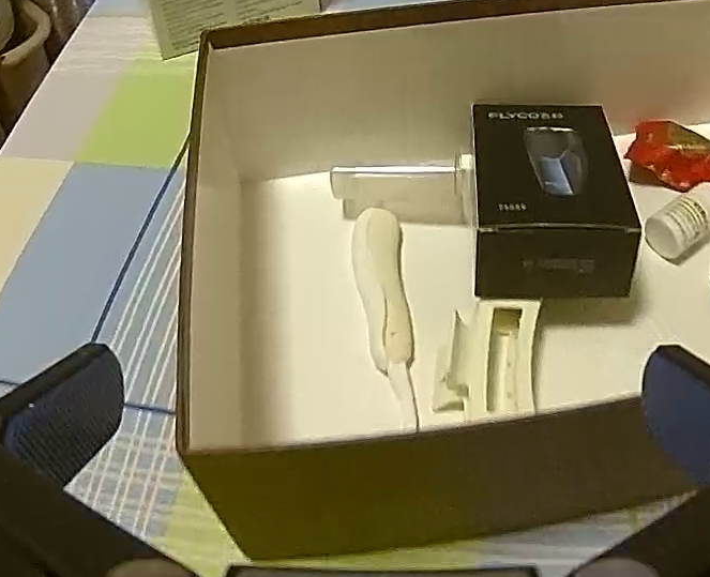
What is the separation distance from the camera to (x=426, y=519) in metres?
0.322

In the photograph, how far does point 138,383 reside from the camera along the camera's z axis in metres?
0.416

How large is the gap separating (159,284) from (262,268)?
0.203 ft

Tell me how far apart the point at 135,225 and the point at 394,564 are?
0.261 metres

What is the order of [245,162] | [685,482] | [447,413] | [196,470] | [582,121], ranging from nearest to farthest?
[196,470] → [685,482] → [447,413] → [582,121] → [245,162]

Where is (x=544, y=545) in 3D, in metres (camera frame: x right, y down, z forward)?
(0.085, 0.120, 0.348)

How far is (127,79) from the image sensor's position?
571 millimetres

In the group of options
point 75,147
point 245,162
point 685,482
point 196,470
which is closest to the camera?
point 196,470

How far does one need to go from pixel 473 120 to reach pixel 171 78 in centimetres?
24.4

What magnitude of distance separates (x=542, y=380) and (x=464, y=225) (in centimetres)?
11.2

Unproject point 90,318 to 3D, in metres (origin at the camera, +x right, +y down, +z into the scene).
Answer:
(-0.151, 0.020, 0.443)

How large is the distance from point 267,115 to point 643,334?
0.802 ft

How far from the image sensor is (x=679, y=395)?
12.5 centimetres

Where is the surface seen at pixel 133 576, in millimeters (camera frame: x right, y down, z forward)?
(-19, 26, 66)

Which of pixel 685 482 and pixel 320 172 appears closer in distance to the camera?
pixel 685 482

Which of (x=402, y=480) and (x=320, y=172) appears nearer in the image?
(x=402, y=480)

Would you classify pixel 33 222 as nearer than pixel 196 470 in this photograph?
No

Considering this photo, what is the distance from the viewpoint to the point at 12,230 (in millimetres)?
486

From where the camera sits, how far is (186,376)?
28.4 cm

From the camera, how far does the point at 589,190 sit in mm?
385

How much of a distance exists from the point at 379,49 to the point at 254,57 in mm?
69

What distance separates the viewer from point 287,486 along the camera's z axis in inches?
11.12

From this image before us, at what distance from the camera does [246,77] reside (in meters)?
0.431
